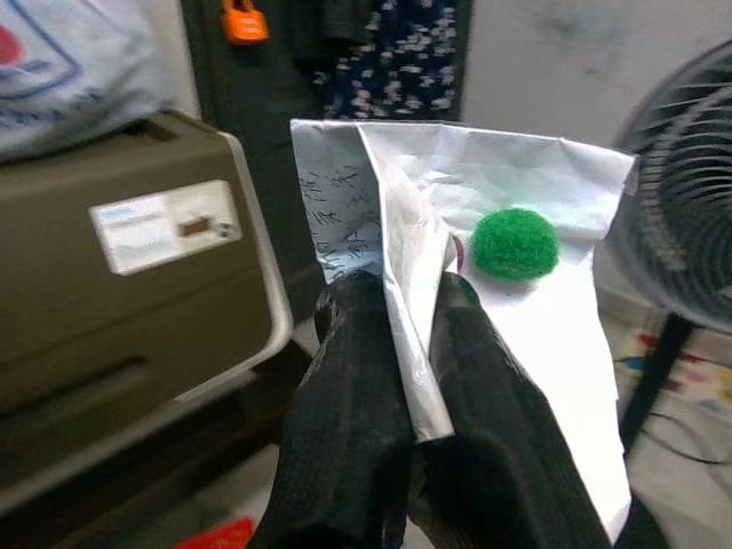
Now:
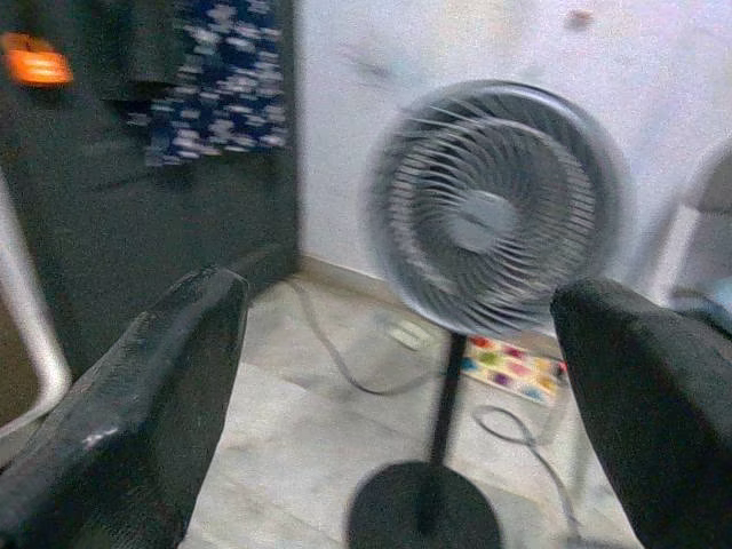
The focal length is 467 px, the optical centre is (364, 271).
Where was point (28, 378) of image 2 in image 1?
[265, 319]
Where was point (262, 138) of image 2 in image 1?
[432, 101]
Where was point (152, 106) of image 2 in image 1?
[338, 65]
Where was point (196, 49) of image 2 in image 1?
[383, 6]
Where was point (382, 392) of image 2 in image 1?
hidden
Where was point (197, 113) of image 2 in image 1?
[372, 73]
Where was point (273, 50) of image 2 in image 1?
[454, 5]
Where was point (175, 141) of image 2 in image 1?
[354, 101]
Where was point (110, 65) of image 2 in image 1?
[303, 22]
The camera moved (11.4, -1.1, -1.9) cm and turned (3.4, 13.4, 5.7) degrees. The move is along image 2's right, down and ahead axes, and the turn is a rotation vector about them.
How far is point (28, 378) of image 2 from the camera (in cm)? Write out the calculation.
In image 1: (265, 319)
Lens distortion: small
Without the rotation = (265, 319) rotated by (-3.4, -13.4, -5.7) degrees = (149, 369)
Shift in x = 149 - 28 = 121 px
Pixels from centre = 149 - 364 = -215 px
Depth = (focal length * move right - pixels from centre * move ahead) / shift = (467 * 11.4 - (-215) * (-1.9)) / 121 = (5323.8 - 408.5) / 121 = 4915.3 / 121 = 40.6 cm
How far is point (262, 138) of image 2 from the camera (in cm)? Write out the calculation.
In image 1: (432, 101)
Lens distortion: small
Without the rotation = (432, 101) rotated by (-3.4, -13.4, -5.7) degrees = (307, 132)
Shift in x = 307 - 262 = 45 px
Pixels from centre = 307 - 364 = -57 px
Depth = (focal length * move right - pixels from centre * move ahead) / shift = (467 * 11.4 - (-57) * (-1.9)) / 45 = (5323.8 - 108.3) / 45 = 5215.5 / 45 = 115.9 cm
